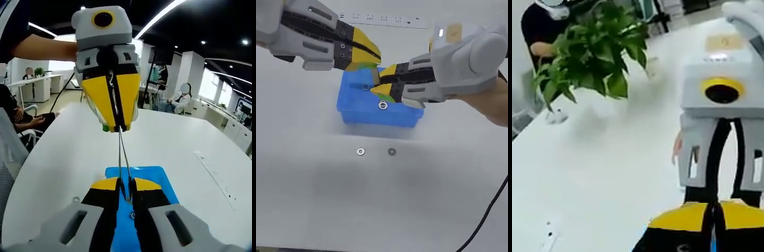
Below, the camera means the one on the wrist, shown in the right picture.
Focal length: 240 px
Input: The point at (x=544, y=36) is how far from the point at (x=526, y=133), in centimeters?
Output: about 70.5 centimeters
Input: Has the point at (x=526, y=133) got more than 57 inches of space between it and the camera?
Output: no
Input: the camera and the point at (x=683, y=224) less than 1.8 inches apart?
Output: no
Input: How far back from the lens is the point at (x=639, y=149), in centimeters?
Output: about 55.0 centimeters
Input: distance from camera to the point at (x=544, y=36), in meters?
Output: about 1.403 meters
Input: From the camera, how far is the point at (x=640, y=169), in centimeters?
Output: about 48.8 centimeters
